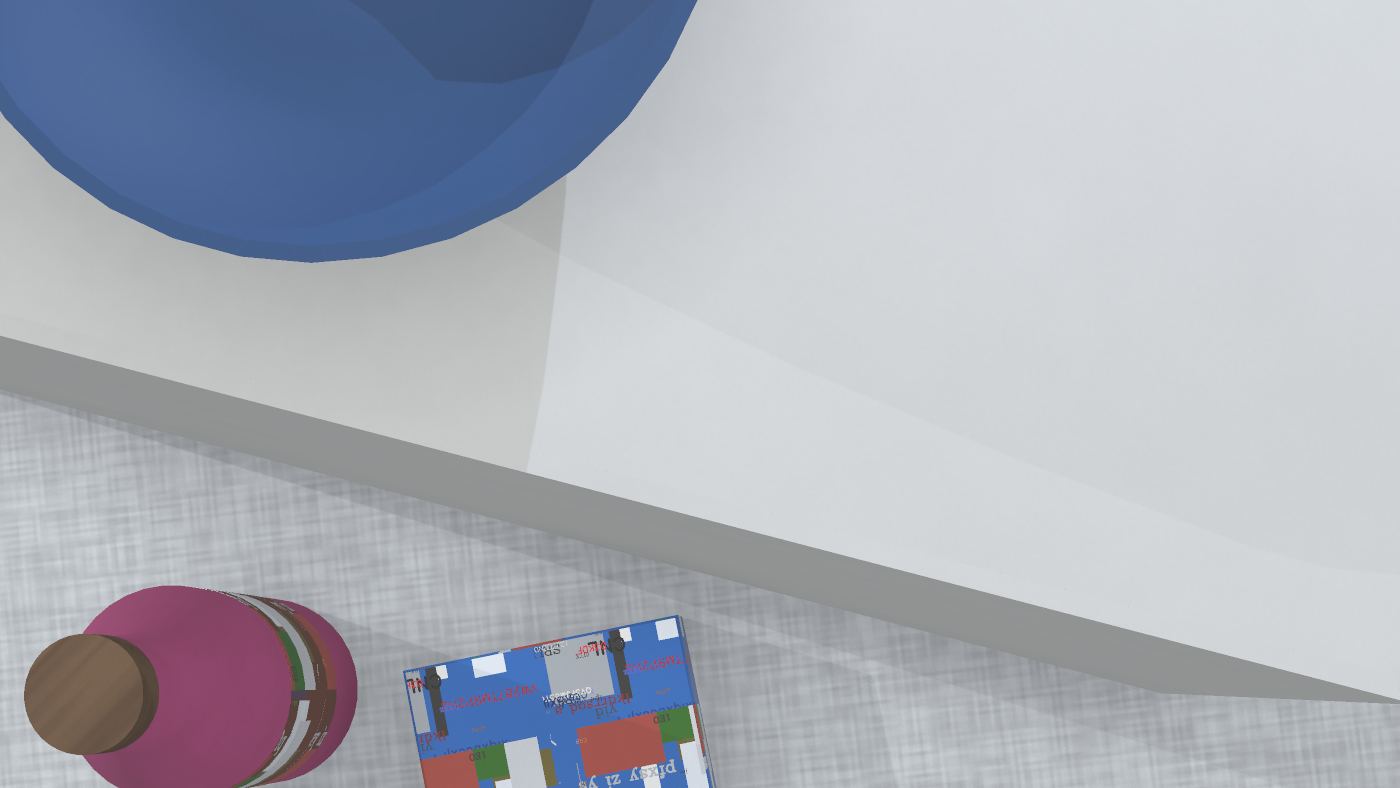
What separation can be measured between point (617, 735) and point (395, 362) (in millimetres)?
405

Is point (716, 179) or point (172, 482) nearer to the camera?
point (716, 179)

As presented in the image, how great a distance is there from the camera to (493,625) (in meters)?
0.957

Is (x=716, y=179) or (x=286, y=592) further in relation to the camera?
(x=286, y=592)

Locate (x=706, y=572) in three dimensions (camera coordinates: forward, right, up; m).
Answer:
(0.931, 0.002, -0.057)

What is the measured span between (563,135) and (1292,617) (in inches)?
6.09

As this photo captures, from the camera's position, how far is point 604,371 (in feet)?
1.745

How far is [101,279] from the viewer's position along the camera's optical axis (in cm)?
53.8

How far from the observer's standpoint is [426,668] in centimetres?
92.7

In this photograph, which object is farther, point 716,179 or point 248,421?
point 248,421

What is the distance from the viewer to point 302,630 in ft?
2.936

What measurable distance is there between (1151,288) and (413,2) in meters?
0.144

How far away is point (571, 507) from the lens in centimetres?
65.4

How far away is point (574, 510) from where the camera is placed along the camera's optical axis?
0.669m

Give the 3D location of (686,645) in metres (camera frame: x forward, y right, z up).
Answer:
(0.943, -0.004, -0.081)

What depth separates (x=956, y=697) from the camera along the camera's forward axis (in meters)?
0.948

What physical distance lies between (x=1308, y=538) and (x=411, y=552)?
483 millimetres
